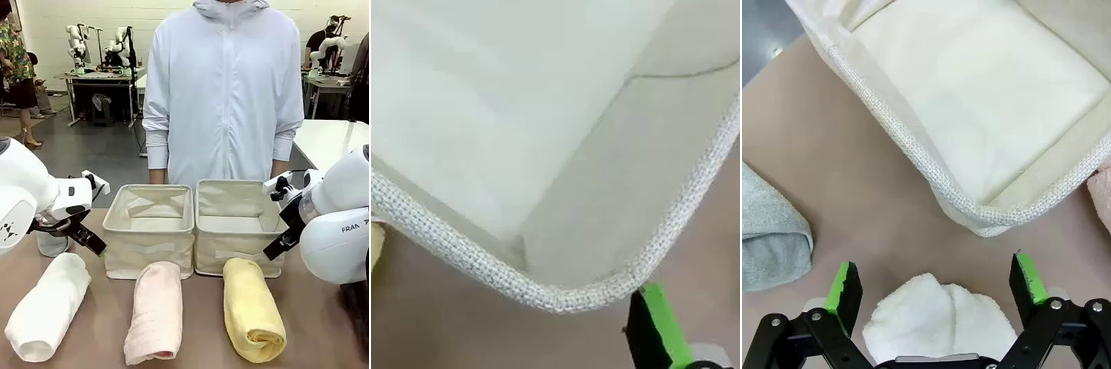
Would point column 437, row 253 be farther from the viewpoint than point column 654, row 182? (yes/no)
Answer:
no
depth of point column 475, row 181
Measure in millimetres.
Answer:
around 252 millimeters
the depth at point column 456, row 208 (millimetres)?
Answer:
around 248 millimeters
